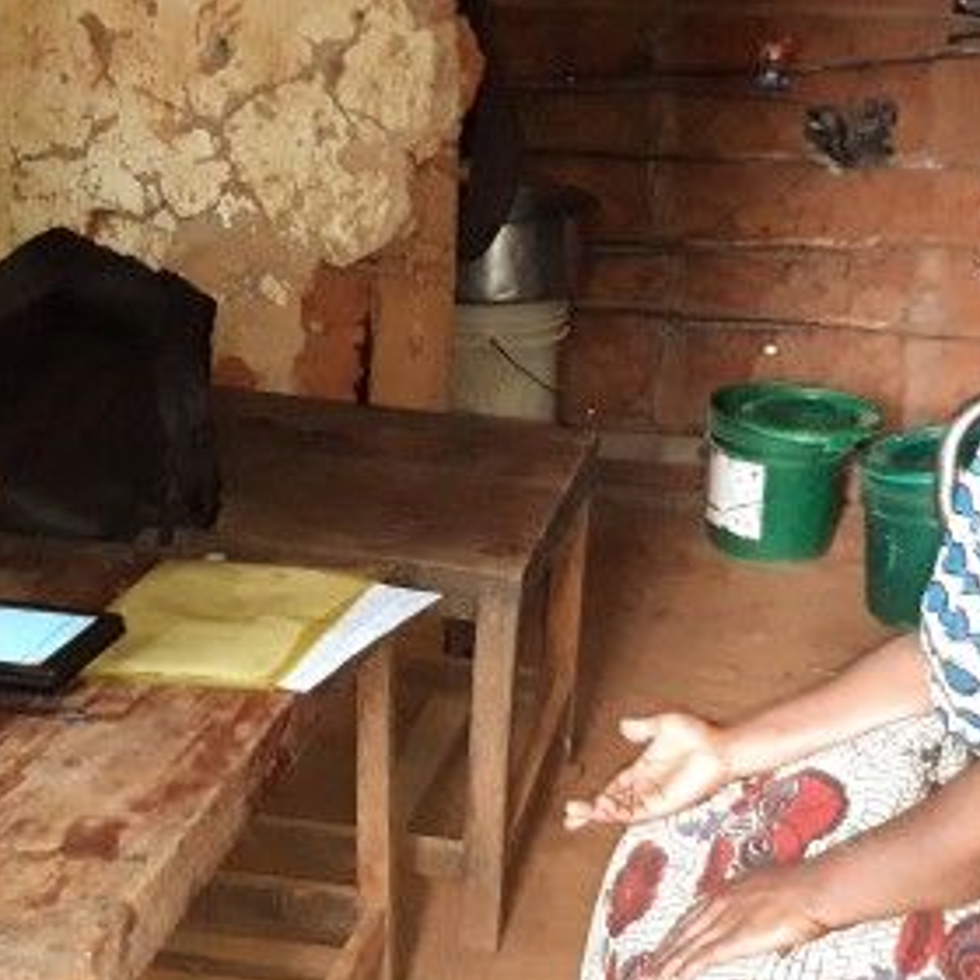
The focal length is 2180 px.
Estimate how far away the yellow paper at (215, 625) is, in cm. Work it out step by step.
Edges: (91, 673), (371, 583)
Physical span ≈ 34.1 cm
Span in the image = sqrt((371 - 91)^2 + (673 - 583)^2) = 294 px
Distance = focal length * physical span / span in the image = 2180 * 34.1 / 294 = 252.9 cm
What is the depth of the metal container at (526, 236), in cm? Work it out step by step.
Edges: (460, 262), (583, 262)
Physical span ≈ 28.7 cm
Span in the image = 583 - 460 = 123 px
Distance = focal length * physical span / span in the image = 2180 * 28.7 / 123 = 508.7 cm
